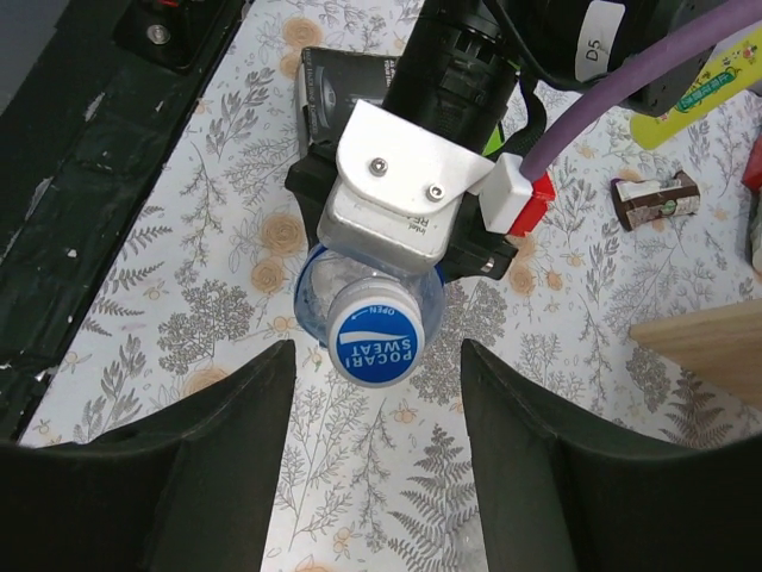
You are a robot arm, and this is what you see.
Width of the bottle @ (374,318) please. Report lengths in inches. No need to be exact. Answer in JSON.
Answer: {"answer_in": 2}
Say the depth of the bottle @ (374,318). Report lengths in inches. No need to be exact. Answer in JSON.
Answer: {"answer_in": 5}
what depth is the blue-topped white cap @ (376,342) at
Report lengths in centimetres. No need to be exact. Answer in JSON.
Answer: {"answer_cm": 14}
